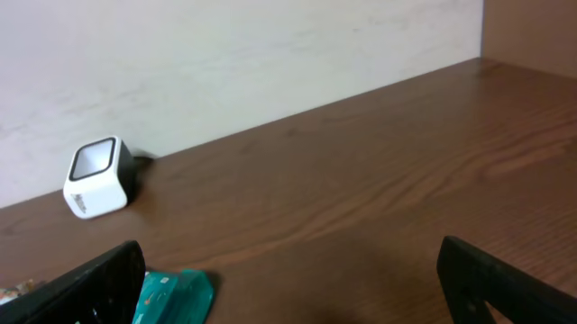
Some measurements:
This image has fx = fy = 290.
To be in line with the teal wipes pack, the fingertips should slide 9.7 cm to the left.
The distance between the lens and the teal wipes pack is 25.3 cm.
